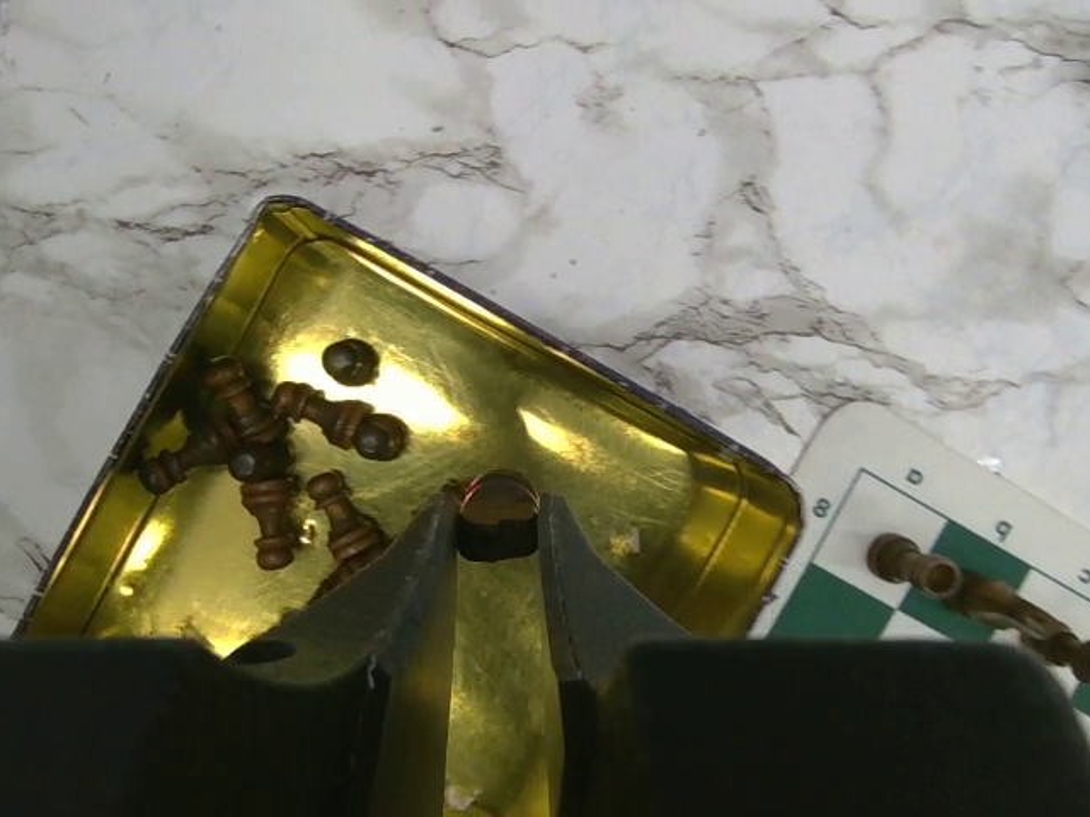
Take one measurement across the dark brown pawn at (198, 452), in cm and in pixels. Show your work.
Physical size ≈ 2.8 cm
Edges: (146, 486), (233, 430)
Apparent size = √((233 - 146)² + (486 - 430)²) = 103 px
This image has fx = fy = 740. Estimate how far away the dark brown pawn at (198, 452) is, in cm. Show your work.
Distance from the camera = focal length × physical size / apparent size = 740 × 2.8 / 103 = 20.1 cm
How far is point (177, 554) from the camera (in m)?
0.237
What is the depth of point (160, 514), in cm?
23.4
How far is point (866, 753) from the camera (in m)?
0.031
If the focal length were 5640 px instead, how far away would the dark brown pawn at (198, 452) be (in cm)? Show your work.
Distance from the camera = focal length × physical size / apparent size = 5640 × 2.8 / 103 = 153.3 cm
